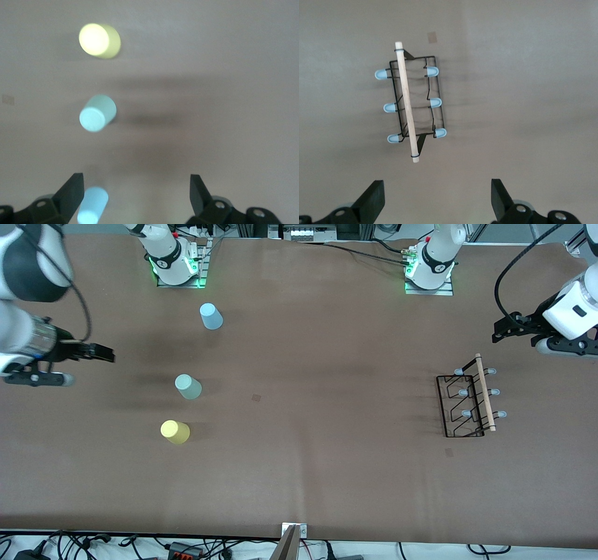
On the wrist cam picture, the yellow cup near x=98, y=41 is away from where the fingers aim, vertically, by 173 millimetres up.
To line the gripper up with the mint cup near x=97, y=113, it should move 100 millimetres left and 33 millimetres up.
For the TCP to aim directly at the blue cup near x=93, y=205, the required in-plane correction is 145 millimetres left and 235 millimetres down.
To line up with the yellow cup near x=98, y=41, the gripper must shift left.
